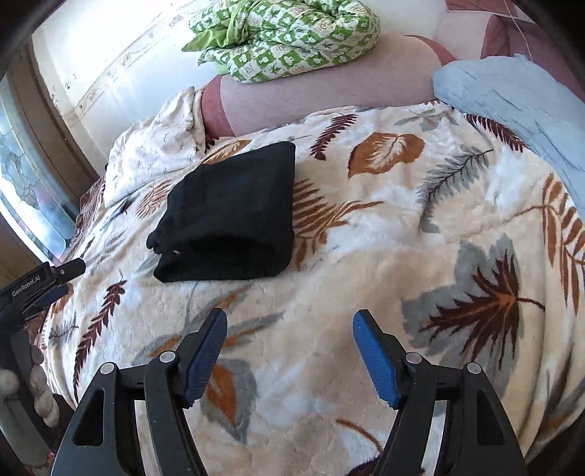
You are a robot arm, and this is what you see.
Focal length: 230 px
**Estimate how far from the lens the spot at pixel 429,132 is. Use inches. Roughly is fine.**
12in.

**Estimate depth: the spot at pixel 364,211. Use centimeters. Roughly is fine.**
19cm.

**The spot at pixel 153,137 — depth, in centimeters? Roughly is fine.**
47cm.

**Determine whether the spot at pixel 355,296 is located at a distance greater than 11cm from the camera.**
Yep.

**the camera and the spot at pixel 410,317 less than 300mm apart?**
Yep.

